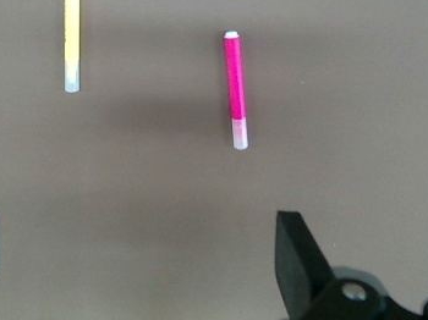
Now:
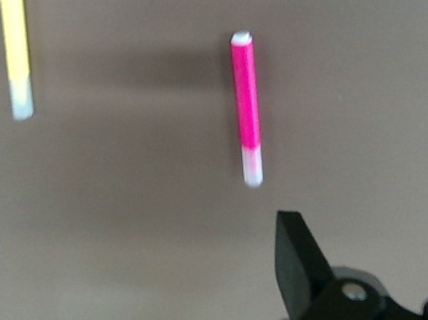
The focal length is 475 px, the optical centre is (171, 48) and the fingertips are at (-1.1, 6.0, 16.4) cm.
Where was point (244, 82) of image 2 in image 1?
[233, 68]
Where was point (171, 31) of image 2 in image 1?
[182, 29]
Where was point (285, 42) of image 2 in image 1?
[263, 39]
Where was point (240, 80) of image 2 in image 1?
[230, 66]
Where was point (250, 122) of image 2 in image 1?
[238, 99]
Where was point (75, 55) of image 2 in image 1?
[113, 47]
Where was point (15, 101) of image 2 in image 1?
[67, 80]
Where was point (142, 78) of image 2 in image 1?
[159, 64]
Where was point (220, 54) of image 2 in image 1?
[216, 46]
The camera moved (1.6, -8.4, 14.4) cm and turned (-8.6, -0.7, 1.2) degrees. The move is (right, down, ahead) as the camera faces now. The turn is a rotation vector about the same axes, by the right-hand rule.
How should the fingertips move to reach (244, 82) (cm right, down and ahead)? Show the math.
In image 1: (233, 68)
Lens distortion: small
With the camera's turn undone = (233, 68) rotated by (8.6, 0.7, -1.2) degrees = (239, -5)
Disparity in y = -5 - 82 = -87 px
Pixels from centre = -5 - 48 = -53 px
Depth = (focal length * move down - pixels from centre * move ahead) / disparity = (475 * (-8.4) - (-53) * 14.4) / (-87) = (-3990 - (-763.2)) / (-87) = -3226.8 / (-87) = 37.1 cm
Right of the camera = (x - centre x) * depth / focal length = (244 - 171) * 37.1 / 475 = 5.7 cm
Down from the camera = (y - centre y) * depth / focal length = (82 - 48) * 37.1 / 475 = 2.7 cm
Offset = (right, down, depth) - fingertips = (5.7, 2.7, 37.1) - (-1.1, 6.0, 16.4) = (6.8, -3.3, 20.7) cm
Between the fingers? no
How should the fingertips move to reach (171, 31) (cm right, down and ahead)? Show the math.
In image 1: (182, 29)
Lens distortion: small
With the camera's turn undone = (182, 29) rotated by (8.6, 0.7, -1.2) degrees = (187, -44)
Disparity in y = -44 - 31 = -75 px
Pixels from centre = -44 - 48 = -92 px
Depth = (focal length * move down - pixels from centre * move ahead) / disparity = (475 * (-8.4) - (-92) * 14.4) / (-75) = (-3990 - (-1324.8)) / (-75) = -2665.2 / (-75) = 35.5 cm
Right of the camera = (x - centre x) * depth / focal length = (171 - 171) * 35.5 / 475 = 0.0 cm
Down from the camera = (y - centre y) * depth / focal length = (31 - 48) * 35.5 / 475 = -1.3 cm
Offset = (right, down, depth) - fingertips = (0.0, -1.3, 35.5) - (-1.1, 6.0, 16.4) = (1.1, -7.3, 19.1) cm
Between the fingers? no
